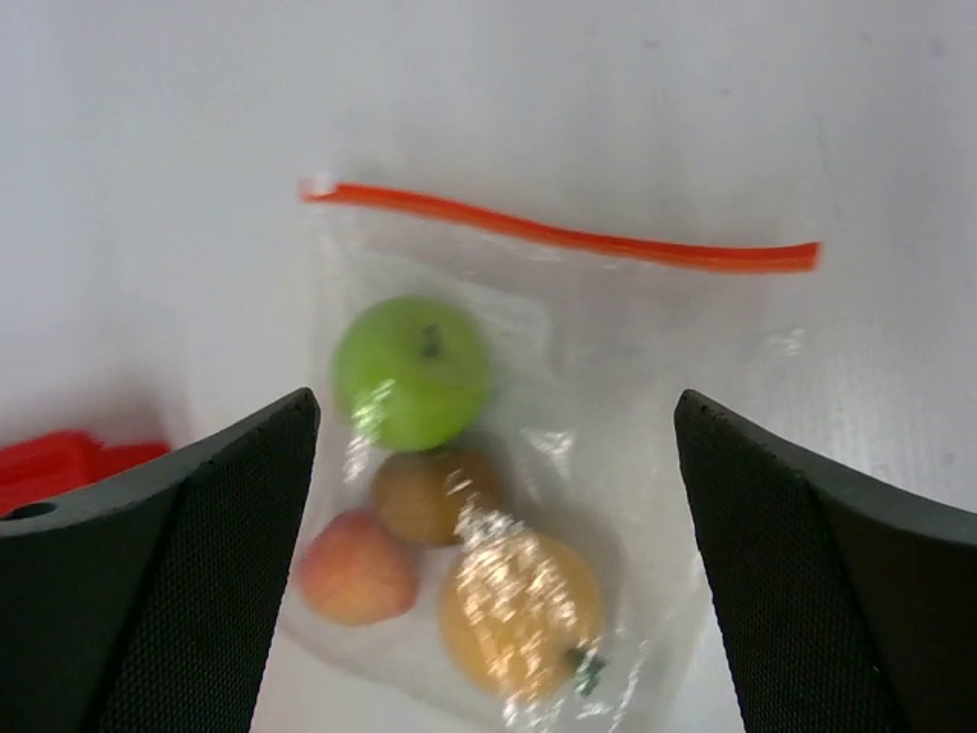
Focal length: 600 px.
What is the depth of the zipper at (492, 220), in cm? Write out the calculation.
Physical span ≈ 32.0 cm
Edge pixels: (300, 195), (816, 264)
Span in pixels = sqrt((816 - 300)^2 + (264 - 195)^2) = 521 px
Distance = focal length * physical span / span in pixels = 600 * 32.0 / 521 = 36.9 cm
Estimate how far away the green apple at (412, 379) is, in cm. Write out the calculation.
Physical span ≈ 9.4 cm
Edge pixels: (412, 295), (412, 451)
Span in pixels = 451 - 295 = 156 px
Distance = focal length * physical span / span in pixels = 600 * 9.4 / 156 = 36.2 cm
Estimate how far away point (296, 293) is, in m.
0.41
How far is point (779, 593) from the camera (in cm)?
9.8
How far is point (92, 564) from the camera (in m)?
0.07
